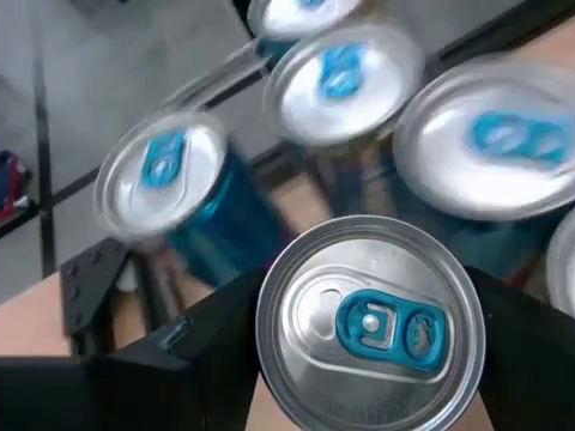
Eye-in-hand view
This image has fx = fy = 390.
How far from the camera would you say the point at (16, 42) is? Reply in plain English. The distance between the camera and the point at (16, 42) comes out to 2841 mm.
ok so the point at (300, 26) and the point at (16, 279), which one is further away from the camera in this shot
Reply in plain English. Seen from the camera, of the point at (300, 26) and the point at (16, 279) the further one is the point at (16, 279).
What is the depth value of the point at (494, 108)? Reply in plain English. The estimated depth of the point at (494, 108) from the camera is 107 mm.
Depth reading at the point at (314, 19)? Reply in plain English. From where the picture was taken, the point at (314, 19) is about 154 mm away.
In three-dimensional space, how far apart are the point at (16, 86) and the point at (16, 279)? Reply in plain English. Going straight from the point at (16, 86) to the point at (16, 279) covers 1463 mm.
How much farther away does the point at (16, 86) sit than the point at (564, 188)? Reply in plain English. Compared with the point at (564, 188), the point at (16, 86) is farther from the lens by 2466 mm.
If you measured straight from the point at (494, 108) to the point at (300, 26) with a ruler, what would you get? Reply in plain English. The actual distance between the point at (494, 108) and the point at (300, 26) is close to 86 mm.
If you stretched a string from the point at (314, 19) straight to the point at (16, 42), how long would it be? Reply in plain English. Measured point to point, the point at (314, 19) and the point at (16, 42) are 3483 mm apart.
